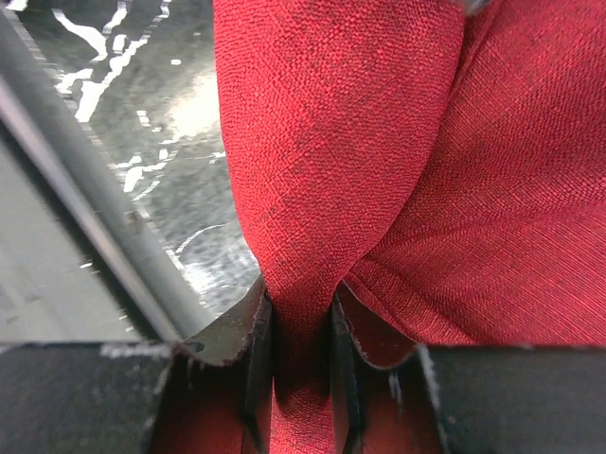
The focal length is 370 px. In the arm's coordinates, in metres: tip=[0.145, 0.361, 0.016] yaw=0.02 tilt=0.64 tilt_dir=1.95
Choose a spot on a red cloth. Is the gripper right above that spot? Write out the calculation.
Red cloth: pixel (415, 146)
Going straight down, the gripper lands at: (306, 273)
Error right in the picture: about 0.039 m
Error up in the picture: about 0.054 m
Picture right, in the arm's axes = (cos(yaw), sin(yaw)) = (cos(0.02), sin(0.02)) = (1.000, 0.020)
Picture up, in the arm's axes = (-sin(yaw), cos(yaw)) = (-0.020, 1.000)
Move = error right * picture right + error up * picture up = 0.039 * (1.000, 0.020) + 0.054 * (-0.020, 1.000) = (0.038, 0.055) m
Goal = tip + move = (0.145, 0.361) + (0.038, 0.055) = (0.183, 0.416) m
Distance to move = sqrt(0.038^2 + 0.055^2) = 0.067 m
Lined up (within 0.02 m)? 0.067 >= 0.02, so no
